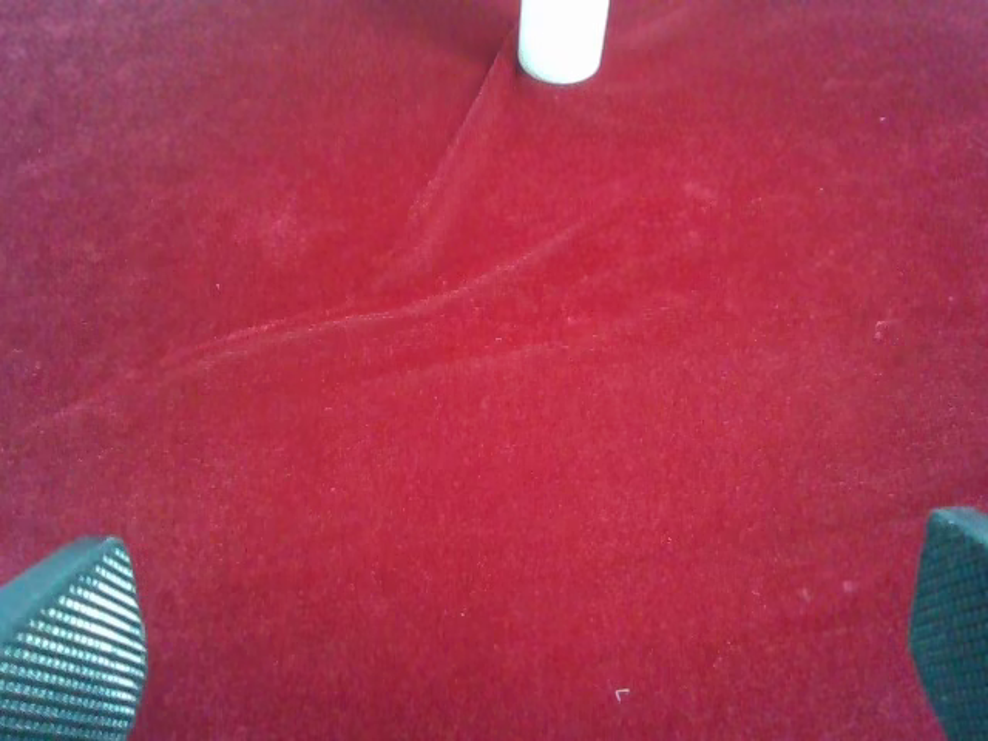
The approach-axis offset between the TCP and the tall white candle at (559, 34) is 0.447 meters.
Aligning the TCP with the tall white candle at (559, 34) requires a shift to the right.
